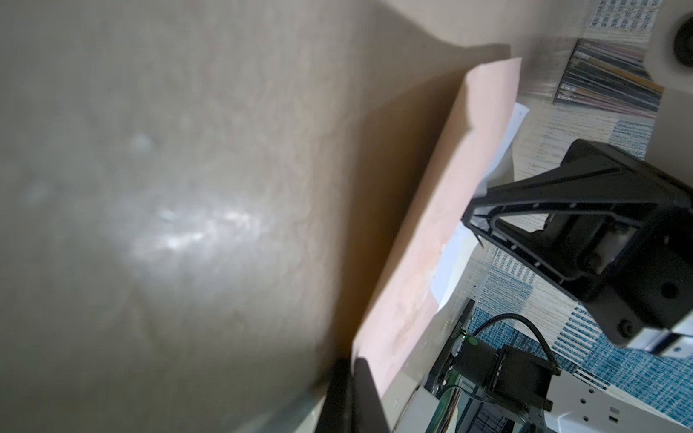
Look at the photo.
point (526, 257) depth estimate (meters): 0.155
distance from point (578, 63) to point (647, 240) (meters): 0.353
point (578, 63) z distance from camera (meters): 0.369
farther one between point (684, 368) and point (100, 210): point (684, 368)
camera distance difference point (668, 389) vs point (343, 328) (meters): 0.490
